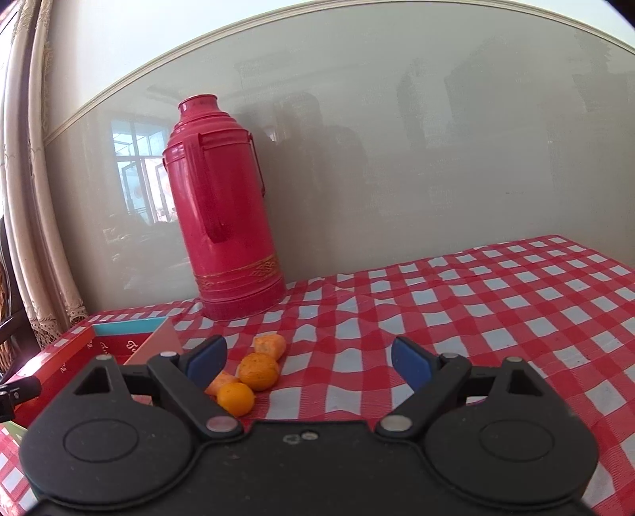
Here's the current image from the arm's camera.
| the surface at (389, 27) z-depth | 41.0 cm |
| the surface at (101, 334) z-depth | 36.8 cm |
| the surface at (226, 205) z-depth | 40.1 cm |
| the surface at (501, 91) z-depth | 41.4 cm |
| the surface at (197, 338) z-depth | 40.5 cm |
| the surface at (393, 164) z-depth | 49.6 cm |
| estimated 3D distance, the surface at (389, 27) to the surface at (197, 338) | 64.6 cm |
